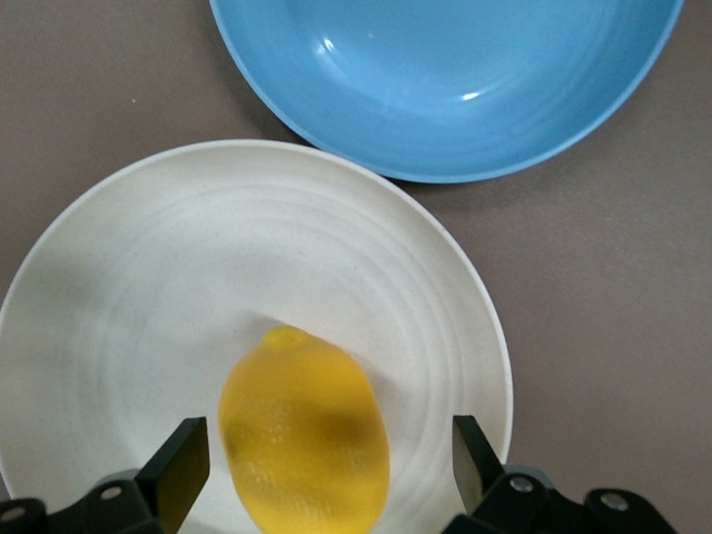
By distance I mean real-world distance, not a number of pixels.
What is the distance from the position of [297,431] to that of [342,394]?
0.021 metres

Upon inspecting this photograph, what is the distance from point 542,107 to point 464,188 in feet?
0.159

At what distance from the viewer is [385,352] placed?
0.203 meters

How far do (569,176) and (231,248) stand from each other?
0.163 m

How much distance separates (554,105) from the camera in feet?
0.621

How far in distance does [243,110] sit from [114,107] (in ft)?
0.207

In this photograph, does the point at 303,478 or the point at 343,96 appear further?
the point at 343,96

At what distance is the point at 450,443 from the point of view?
0.638 ft

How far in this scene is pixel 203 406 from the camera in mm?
208

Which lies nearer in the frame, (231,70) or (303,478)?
(303,478)

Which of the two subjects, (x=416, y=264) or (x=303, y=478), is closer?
(x=303, y=478)

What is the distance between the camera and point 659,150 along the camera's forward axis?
20.2 centimetres

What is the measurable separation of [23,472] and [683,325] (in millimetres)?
309

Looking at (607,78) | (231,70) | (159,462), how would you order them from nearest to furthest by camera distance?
1. (159,462)
2. (607,78)
3. (231,70)

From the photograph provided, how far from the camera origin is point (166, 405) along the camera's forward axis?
8.16 inches

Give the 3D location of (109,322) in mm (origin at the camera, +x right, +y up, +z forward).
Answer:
(-115, -25, 198)

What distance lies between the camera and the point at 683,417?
8.29 inches

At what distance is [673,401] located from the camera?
0.689ft

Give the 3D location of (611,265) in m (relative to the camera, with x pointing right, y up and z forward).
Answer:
(0.122, 0.002, 0.206)

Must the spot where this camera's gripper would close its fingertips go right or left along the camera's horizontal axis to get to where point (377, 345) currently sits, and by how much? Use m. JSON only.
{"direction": "right", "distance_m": 0.020}

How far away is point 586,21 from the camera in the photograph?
0.626ft

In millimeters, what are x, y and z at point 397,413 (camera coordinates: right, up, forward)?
(18, -68, 203)

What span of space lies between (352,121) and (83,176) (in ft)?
0.440

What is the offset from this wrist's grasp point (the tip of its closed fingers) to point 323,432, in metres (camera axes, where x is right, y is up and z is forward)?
(-0.002, 0.002, -0.012)

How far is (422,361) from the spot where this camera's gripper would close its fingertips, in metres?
0.057

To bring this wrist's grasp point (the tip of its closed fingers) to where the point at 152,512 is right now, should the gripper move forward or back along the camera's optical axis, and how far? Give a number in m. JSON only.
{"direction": "back", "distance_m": 0.054}

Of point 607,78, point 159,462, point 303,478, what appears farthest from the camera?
point 607,78
